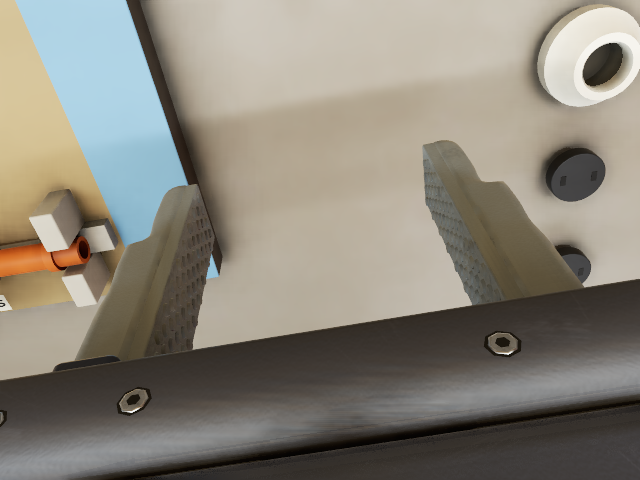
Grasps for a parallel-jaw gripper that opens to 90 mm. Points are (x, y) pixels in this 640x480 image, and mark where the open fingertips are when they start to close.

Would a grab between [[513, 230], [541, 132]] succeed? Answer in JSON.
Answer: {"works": false, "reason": "slips"}

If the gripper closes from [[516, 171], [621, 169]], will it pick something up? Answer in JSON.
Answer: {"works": true}

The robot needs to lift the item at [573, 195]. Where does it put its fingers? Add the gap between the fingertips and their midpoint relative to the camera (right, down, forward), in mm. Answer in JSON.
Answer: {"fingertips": [[533, 199], [607, 136]], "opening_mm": 54, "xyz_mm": [151, -43, 321]}

